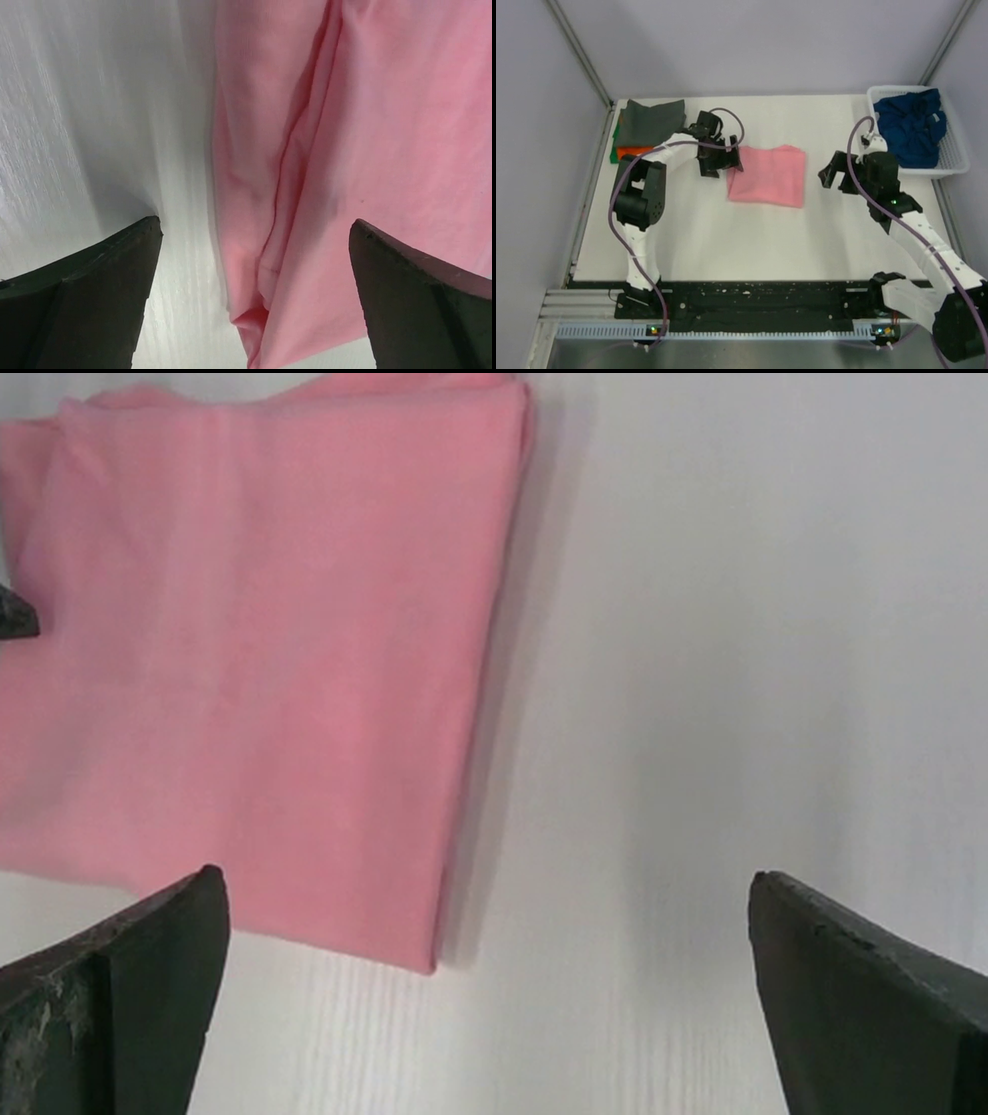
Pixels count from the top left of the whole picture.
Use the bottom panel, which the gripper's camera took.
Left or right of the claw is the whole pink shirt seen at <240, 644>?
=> left
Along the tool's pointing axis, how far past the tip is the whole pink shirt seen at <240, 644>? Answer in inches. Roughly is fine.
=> approximately 7 in
